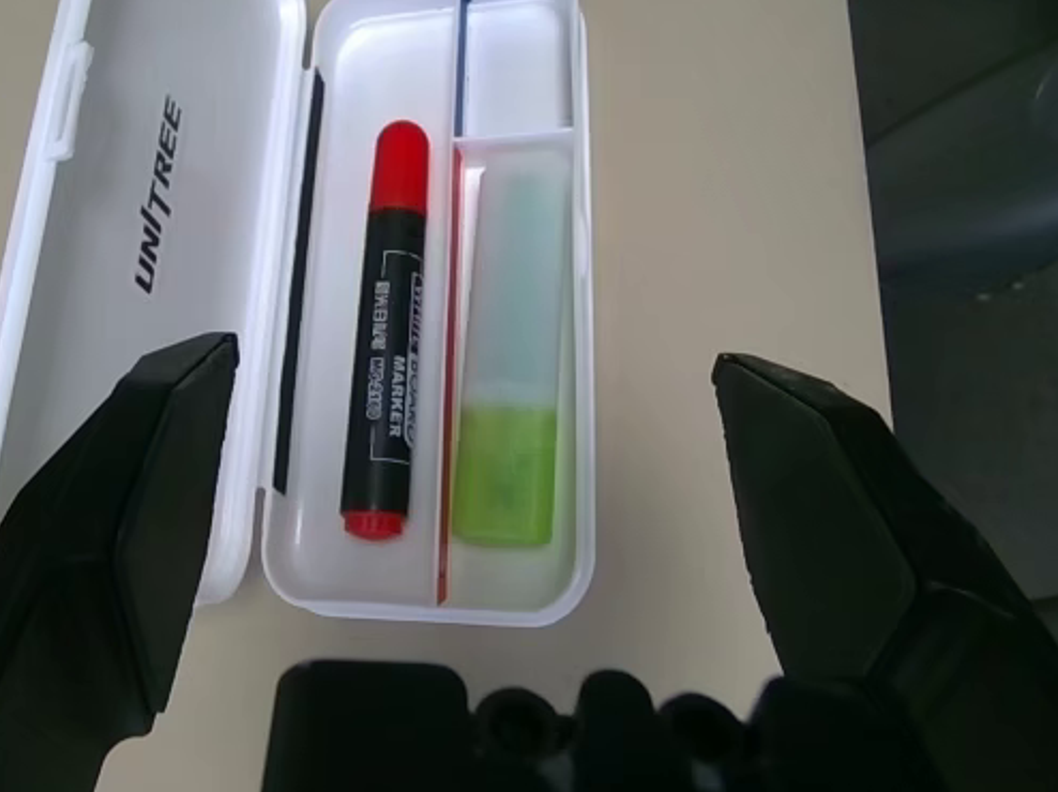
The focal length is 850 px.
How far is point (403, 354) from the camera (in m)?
0.23
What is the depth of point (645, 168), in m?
0.25
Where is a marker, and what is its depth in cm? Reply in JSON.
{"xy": [378, 471], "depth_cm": 22.0}
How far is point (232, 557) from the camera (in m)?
0.22
